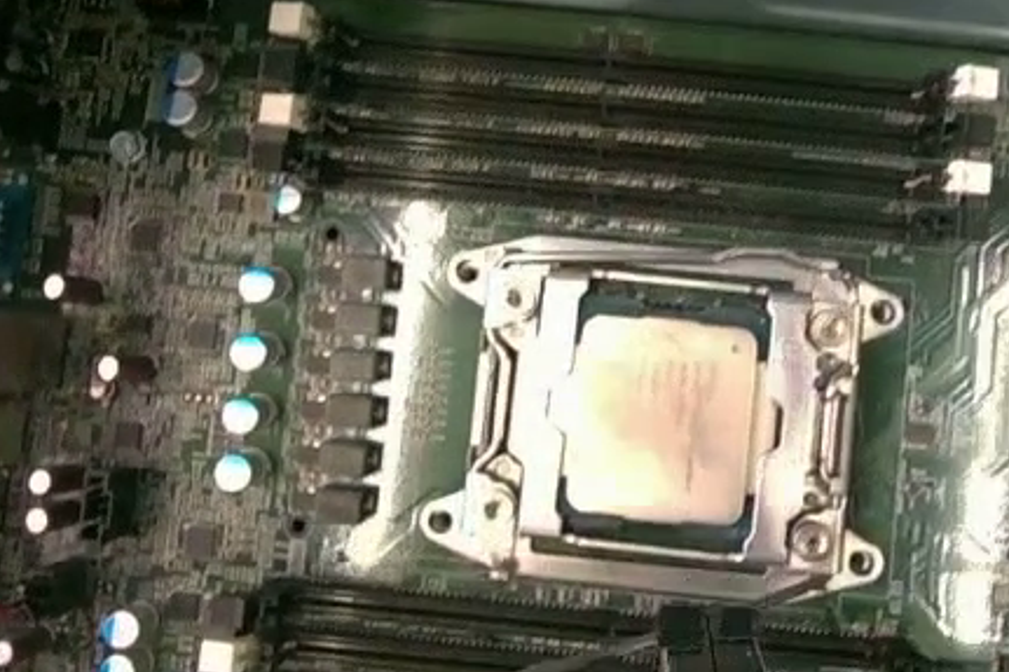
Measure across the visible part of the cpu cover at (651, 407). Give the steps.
True span ≈ 7.6 cm
Edge pixels: (636, 591), (665, 248)
Span in pixels = √((665 − 636)² + (591 − 248)²) = 344 px
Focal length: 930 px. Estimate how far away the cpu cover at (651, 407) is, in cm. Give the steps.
Distance = focal length × true span / span in pixels = 930 × 7.6 / 344 = 20.5 cm
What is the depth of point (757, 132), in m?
0.211
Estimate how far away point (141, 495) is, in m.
0.207
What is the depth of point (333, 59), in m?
0.206
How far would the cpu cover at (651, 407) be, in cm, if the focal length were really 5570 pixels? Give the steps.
Distance = focal length × true span / span in pixels = 5570 × 7.6 / 344 = 123.1 cm
